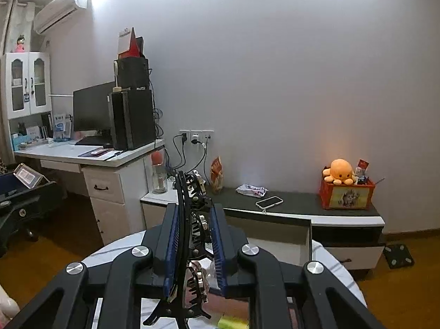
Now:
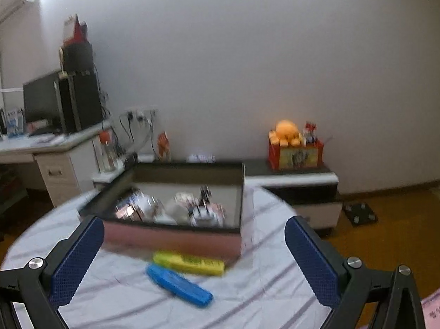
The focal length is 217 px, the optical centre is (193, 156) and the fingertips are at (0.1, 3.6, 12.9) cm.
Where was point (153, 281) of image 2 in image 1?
out of view
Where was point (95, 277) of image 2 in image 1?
out of view
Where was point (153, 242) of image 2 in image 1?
[216, 305]
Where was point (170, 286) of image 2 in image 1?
out of view
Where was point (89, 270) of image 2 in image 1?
[147, 326]
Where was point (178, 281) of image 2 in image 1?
out of view
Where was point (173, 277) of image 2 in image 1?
out of view
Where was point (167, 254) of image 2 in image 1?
[233, 321]
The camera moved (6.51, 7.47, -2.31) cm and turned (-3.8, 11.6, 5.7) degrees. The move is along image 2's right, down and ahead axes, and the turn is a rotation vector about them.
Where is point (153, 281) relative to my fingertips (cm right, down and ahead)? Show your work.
In image 1: out of view, so can't triangulate
Depth ≈ 25.6 cm
Right of the camera ≈ -5.4 cm
Down from the camera ≈ 17.0 cm
Offset = (right, down, depth) - fingertips = (-5.4, 17.0, 25.6) - (0.1, 3.6, 12.9) = (-5.5, 13.4, 12.7) cm
Would the fingertips close on that exact spot? no
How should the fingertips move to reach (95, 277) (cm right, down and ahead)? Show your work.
In image 1: out of view, so can't triangulate
Depth ≈ 25.8 cm
Right of the camera ≈ -14.2 cm
Down from the camera ≈ 17.8 cm
Offset = (right, down, depth) - fingertips = (-14.2, 17.8, 25.8) - (0.1, 3.6, 12.9) = (-14.3, 14.2, 12.9) cm
Would the fingertips close on that exact spot? no
